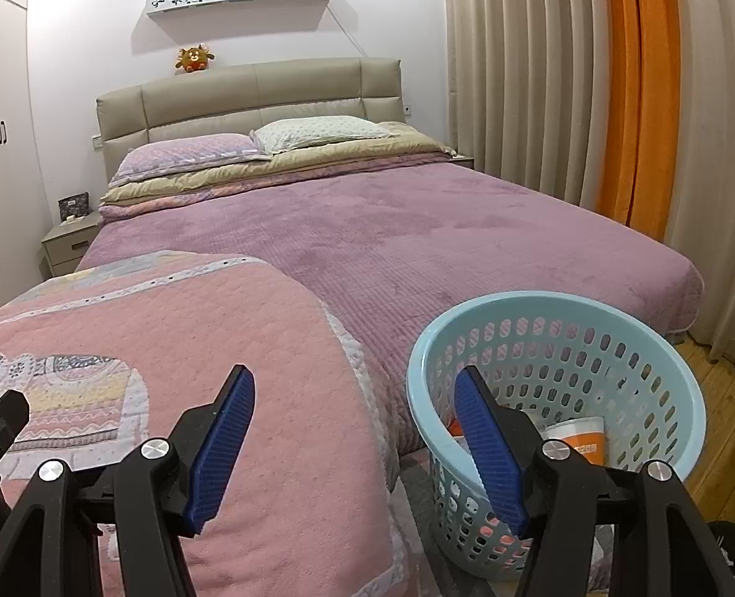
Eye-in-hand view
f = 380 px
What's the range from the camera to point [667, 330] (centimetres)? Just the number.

86.4

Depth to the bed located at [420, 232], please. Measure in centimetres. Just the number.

100.3

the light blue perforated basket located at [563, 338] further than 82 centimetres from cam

Nope

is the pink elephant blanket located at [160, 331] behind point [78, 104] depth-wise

Nope

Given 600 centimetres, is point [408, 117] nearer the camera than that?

Yep

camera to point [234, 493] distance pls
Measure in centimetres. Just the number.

18.8

